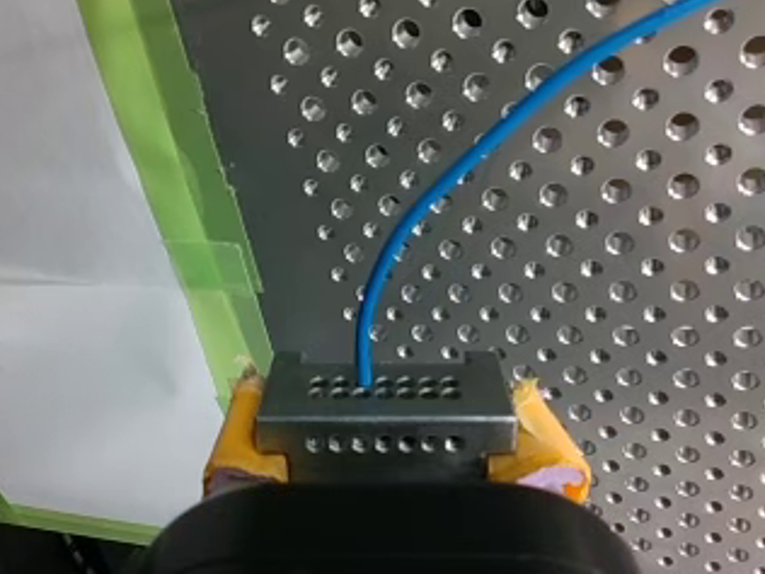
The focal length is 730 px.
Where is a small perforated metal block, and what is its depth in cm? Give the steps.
Position in the image: (388, 400)
Endpoints: (257, 419), (514, 415)
Span in the image = √((514 - 257)² + (419 - 415)²) = 257 px
Physical span ≈ 4.0 cm
Depth = focal length × physical span / span in the image = 730 × 4.0 / 257 = 11.4 cm
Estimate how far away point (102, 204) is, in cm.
32.8
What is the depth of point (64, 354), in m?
0.411
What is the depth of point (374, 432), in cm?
11.3
